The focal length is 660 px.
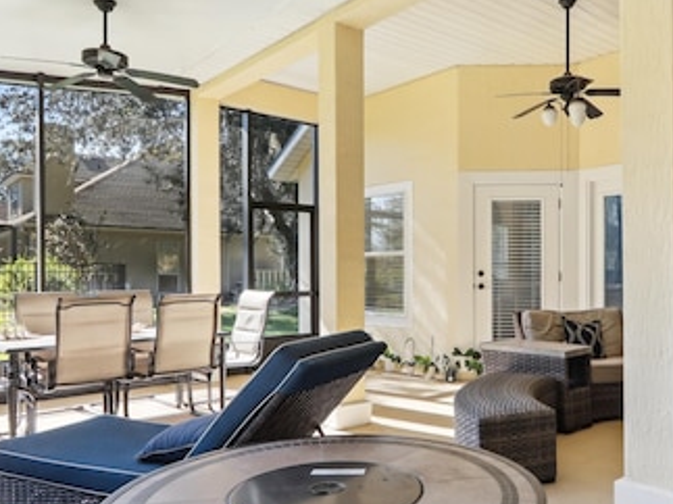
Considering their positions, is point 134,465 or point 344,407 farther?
point 344,407

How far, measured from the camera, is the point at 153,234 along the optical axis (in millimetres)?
7336

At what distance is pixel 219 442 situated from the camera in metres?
2.34

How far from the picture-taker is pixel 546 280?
6908mm

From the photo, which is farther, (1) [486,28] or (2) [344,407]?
(1) [486,28]

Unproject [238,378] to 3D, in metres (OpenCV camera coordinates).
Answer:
(-1.03, 1.39, 7.36)

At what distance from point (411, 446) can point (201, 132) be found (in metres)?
5.87

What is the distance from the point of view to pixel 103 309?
455 centimetres

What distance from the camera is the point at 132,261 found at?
284 inches

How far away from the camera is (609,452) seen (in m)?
3.95

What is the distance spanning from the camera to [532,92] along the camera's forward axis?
686cm

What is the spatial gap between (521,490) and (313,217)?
6.73 metres

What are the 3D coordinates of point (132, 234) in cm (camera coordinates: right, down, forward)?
(-208, -17, 724)

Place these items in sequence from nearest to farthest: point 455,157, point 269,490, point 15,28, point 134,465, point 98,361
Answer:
point 269,490
point 134,465
point 98,361
point 15,28
point 455,157

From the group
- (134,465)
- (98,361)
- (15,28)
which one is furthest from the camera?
(15,28)

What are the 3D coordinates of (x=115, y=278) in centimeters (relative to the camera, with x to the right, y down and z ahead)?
(-221, 28, 713)

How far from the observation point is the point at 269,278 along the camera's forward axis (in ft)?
26.0

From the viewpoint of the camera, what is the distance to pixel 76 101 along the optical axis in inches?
279

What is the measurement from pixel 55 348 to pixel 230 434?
8.61 feet

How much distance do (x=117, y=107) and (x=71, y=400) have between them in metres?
3.00

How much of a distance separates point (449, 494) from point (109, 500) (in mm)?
843

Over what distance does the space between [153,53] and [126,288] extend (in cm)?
238
